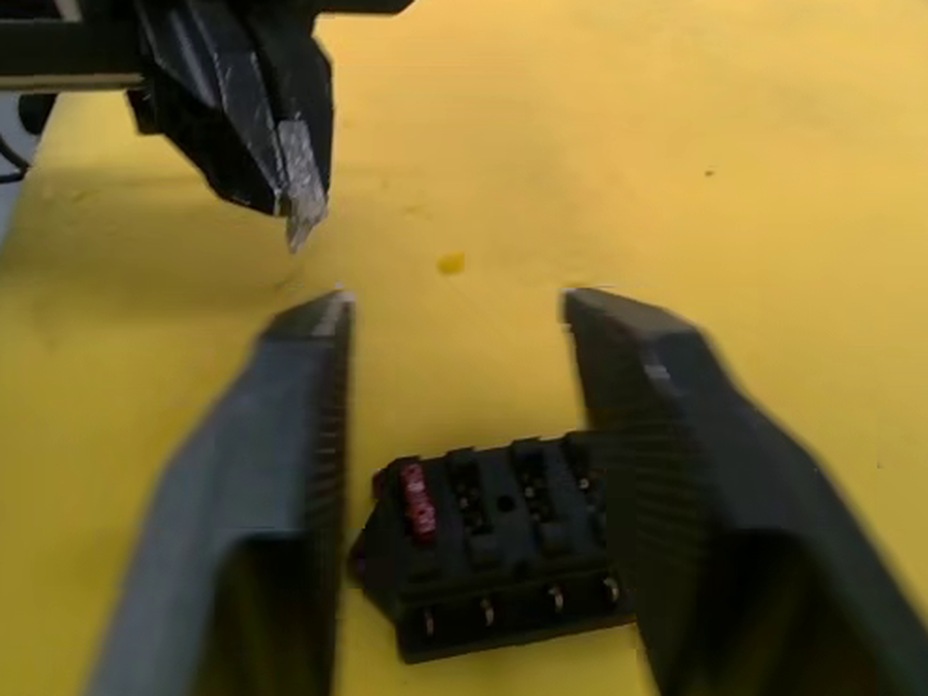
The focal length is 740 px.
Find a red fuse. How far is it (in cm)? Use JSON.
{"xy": [422, 516], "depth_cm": 18.1}
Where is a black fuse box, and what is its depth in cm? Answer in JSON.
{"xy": [480, 553], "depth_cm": 17.4}
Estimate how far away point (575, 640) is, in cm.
18.8
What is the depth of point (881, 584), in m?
0.056
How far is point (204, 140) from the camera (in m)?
0.135
